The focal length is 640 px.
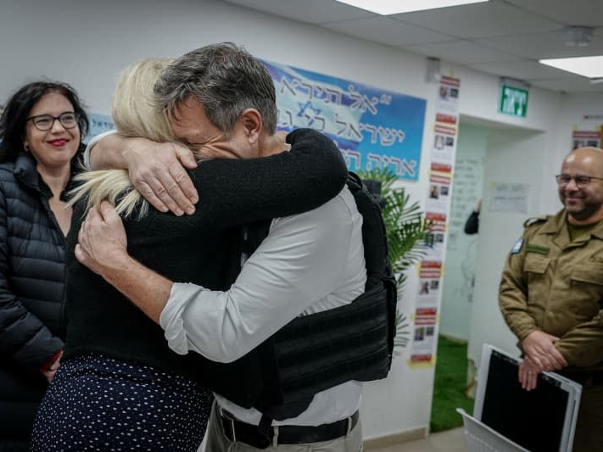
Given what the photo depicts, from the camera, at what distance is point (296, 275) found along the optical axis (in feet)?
3.87

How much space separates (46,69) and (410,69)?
2.37 metres

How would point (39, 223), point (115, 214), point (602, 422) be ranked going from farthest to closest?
1. point (602, 422)
2. point (39, 223)
3. point (115, 214)

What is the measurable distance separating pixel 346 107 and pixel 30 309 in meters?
2.39

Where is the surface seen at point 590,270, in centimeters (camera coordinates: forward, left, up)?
(293, -133, -21)

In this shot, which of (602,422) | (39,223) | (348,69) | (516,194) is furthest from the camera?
(516,194)

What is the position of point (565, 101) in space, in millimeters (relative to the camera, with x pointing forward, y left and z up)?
(5466, -2256, 1066)

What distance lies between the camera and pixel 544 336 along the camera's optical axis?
9.79 feet

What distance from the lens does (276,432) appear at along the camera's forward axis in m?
1.38

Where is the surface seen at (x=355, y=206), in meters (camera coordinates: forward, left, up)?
(1.37, -0.12, 0.04)

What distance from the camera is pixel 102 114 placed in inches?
123

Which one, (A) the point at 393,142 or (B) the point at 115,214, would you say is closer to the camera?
(B) the point at 115,214

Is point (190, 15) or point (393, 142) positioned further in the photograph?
point (393, 142)

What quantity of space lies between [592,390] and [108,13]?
9.37ft

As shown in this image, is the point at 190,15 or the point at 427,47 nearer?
the point at 190,15

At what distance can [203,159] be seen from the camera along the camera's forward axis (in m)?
1.23

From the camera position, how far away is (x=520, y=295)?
3227mm

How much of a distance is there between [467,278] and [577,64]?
3239 millimetres

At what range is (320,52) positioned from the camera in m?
3.82

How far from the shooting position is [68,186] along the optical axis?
7.89 feet

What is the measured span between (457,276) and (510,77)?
281cm

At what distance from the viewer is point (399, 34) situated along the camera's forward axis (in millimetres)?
3782

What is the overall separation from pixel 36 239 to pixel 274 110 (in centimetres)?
129
